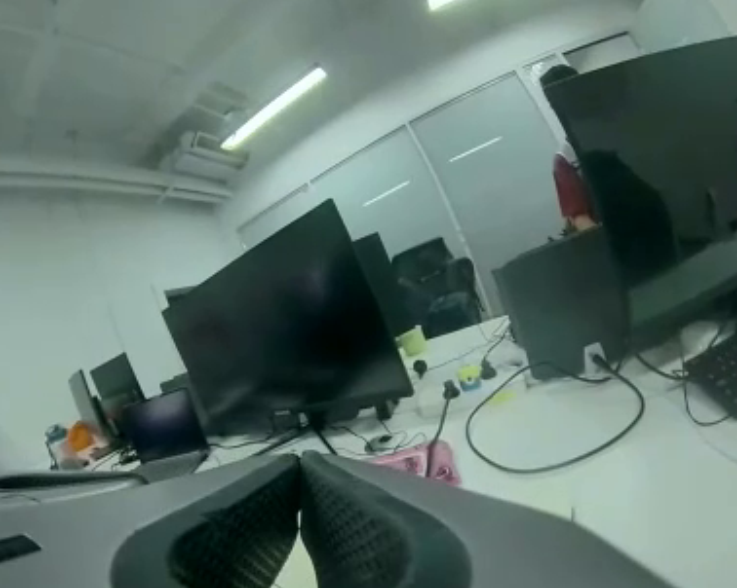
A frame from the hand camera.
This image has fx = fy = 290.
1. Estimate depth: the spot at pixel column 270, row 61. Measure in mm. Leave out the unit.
2761
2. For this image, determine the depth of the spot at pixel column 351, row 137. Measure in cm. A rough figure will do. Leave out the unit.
329
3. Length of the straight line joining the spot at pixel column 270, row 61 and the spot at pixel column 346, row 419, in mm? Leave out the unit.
3747
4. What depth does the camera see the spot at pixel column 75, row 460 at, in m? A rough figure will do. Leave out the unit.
0.64
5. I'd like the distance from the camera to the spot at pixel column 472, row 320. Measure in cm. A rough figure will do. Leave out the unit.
156
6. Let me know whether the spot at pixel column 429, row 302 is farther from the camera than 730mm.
Yes.
